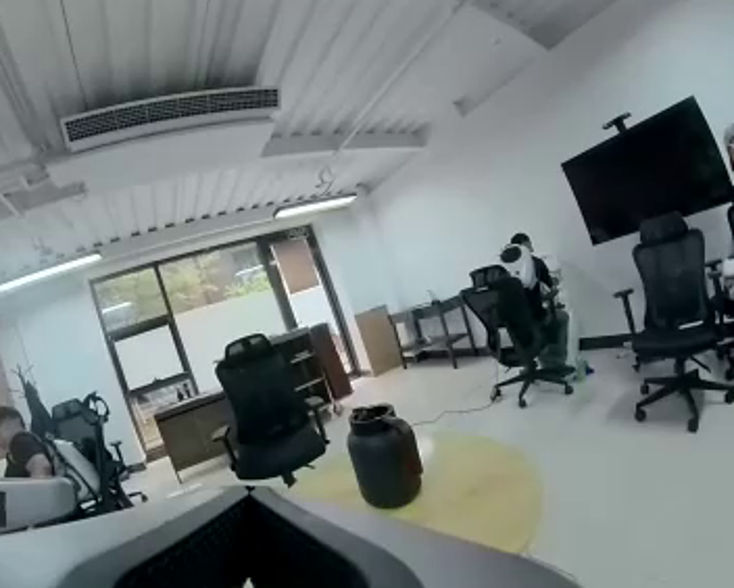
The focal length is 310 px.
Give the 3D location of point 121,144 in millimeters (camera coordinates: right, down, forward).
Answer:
(-1441, -1027, 1524)

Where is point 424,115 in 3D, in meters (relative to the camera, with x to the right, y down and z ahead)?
(0.756, -2.072, 3.694)

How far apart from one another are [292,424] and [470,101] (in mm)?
3812

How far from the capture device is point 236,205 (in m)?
3.961

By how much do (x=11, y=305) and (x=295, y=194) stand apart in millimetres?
4260

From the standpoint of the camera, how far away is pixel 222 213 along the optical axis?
3.996 m

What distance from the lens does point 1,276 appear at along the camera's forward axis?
2.161 m

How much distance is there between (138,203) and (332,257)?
2918mm

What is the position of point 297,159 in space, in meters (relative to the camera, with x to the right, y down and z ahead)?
(-0.734, -1.580, 3.552)

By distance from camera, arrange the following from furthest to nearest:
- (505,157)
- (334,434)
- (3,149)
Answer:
1. (505,157)
2. (334,434)
3. (3,149)

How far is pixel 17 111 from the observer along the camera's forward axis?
40.22 inches

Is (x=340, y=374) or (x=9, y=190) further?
(x=340, y=374)

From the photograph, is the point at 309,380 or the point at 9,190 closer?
the point at 9,190

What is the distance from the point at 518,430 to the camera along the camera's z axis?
82.45 inches

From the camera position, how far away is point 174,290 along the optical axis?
3.837 meters

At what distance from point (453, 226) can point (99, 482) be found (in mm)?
4309

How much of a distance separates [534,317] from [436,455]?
2.084m

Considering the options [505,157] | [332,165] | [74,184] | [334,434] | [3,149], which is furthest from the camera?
[332,165]

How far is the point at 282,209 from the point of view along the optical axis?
12.079 ft

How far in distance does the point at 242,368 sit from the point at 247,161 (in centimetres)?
179.2

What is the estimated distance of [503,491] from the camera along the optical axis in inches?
21.78

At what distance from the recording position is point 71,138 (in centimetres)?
122.0

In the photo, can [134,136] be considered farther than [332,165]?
No
